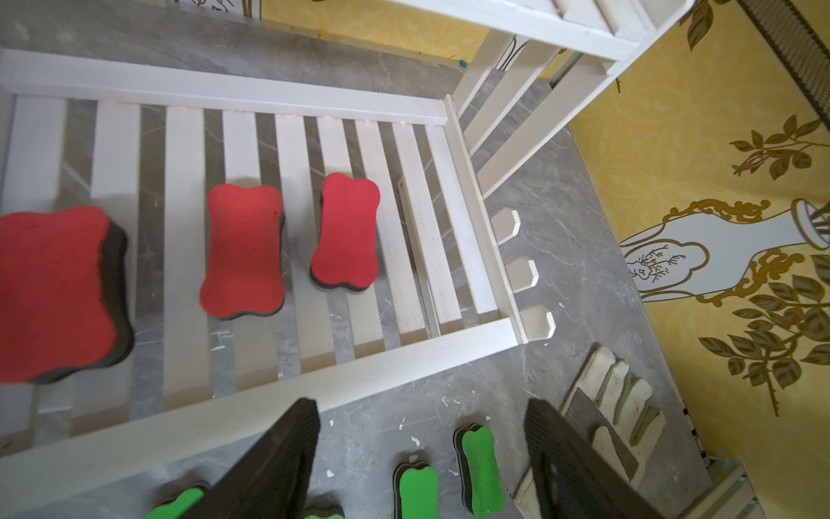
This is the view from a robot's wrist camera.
- Gripper-to-green eraser at (474,440) alignment offset, please. Use a full sentence.
- The in-plane displacement between the gripper axis and the green eraser at (474,440) amounts to 59 mm right and 211 mm down.
- Tell me the along-axis distance from the gripper's tips to the green eraser at (474,440). Use a full sentence.
- The axial distance from the jaws to the green eraser at (474,440) is 123 mm.
